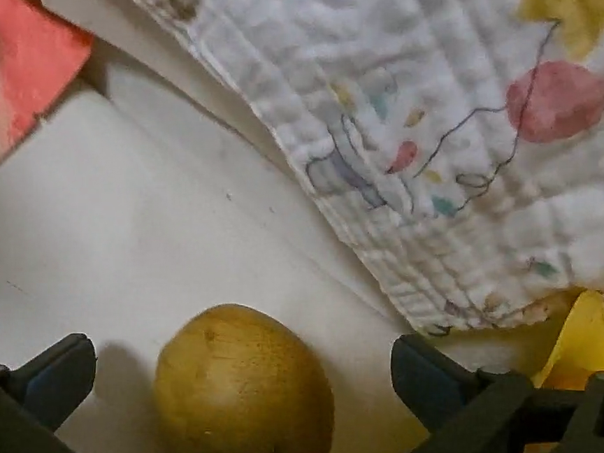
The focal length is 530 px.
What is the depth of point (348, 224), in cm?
16.6
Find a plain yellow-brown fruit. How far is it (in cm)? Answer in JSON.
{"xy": [243, 396], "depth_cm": 13.2}
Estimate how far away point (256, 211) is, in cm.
21.5
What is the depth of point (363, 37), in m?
0.12
